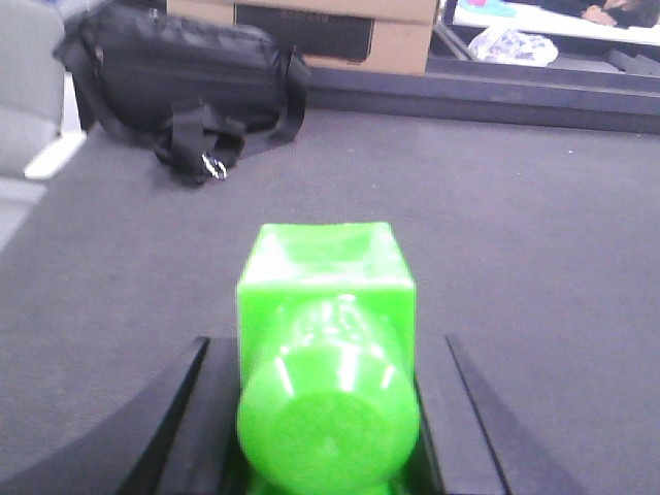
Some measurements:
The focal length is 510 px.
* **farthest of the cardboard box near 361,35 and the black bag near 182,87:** the cardboard box
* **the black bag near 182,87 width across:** 20 cm
